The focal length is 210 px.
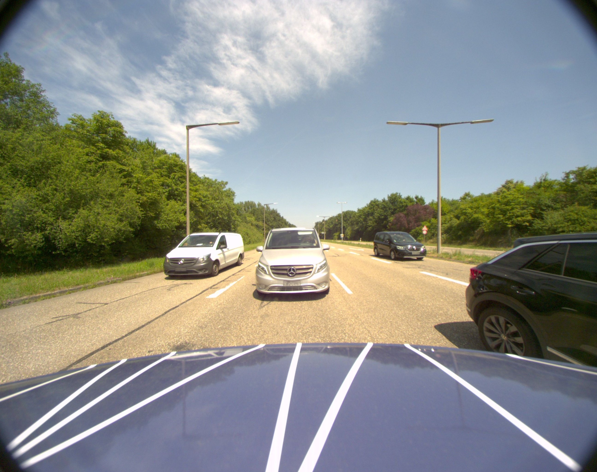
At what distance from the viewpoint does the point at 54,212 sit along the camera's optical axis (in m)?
9.08

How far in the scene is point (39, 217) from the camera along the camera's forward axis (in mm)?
7940

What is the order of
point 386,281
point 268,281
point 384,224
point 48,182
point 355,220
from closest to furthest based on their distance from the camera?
point 268,281
point 386,281
point 48,182
point 384,224
point 355,220

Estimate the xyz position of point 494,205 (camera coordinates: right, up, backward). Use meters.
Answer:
(23.10, 3.87, -24.88)

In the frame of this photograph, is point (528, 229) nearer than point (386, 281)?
No

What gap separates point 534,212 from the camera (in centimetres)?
2314

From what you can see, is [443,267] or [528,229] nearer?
[443,267]

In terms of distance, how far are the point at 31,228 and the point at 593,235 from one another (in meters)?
38.8

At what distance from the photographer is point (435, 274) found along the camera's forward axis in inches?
348

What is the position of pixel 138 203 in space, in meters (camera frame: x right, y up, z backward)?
(-10.57, 2.26, -13.74)

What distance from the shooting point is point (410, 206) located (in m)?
44.3

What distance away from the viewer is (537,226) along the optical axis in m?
22.1

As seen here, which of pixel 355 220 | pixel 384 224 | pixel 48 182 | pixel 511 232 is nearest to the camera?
pixel 48 182

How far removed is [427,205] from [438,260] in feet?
120

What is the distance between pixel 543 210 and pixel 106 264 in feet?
132

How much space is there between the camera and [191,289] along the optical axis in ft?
23.0

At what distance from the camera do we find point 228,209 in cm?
3030

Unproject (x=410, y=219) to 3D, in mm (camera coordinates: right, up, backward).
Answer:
(22877, 3777, -43370)

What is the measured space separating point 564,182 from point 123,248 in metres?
42.6

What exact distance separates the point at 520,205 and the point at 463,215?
8.05 m

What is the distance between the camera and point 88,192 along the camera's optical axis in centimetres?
1079

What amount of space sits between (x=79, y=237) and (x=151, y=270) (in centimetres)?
350

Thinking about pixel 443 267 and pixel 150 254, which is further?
pixel 150 254
